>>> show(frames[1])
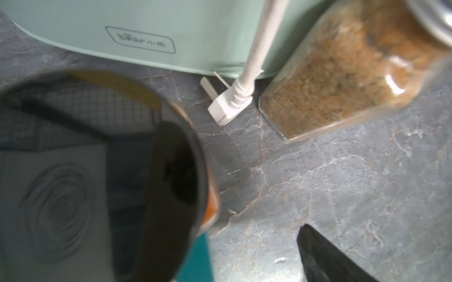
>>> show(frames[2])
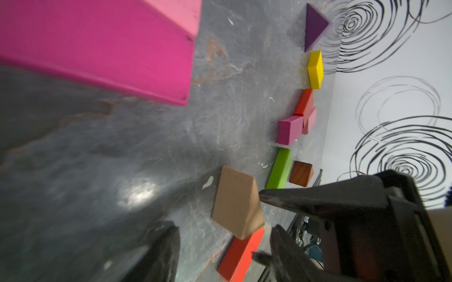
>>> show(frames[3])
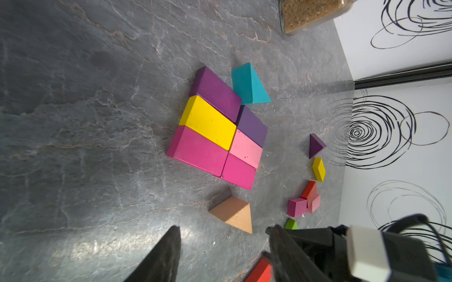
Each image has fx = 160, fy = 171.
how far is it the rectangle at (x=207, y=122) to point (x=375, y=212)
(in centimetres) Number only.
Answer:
81.7
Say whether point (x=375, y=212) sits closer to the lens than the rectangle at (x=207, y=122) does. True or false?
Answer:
False
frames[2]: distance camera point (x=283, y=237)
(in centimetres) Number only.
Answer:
8.0
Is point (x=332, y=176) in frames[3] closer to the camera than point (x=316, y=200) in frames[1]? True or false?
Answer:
False
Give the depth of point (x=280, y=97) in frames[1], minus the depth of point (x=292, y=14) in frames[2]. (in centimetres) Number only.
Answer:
-7.5
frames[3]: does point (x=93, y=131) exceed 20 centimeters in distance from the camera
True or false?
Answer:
False
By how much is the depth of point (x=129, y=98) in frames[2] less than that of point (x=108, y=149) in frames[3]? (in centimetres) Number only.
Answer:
5.0
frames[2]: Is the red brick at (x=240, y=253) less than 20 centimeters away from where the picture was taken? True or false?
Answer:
True
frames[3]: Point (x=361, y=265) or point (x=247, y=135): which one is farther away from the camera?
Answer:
point (x=247, y=135)
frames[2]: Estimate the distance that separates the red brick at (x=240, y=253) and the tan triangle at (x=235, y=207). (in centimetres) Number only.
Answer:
6.3
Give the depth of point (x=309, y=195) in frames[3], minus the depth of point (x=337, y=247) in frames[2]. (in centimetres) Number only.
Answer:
23.7
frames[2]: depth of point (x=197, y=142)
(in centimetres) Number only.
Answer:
9.9
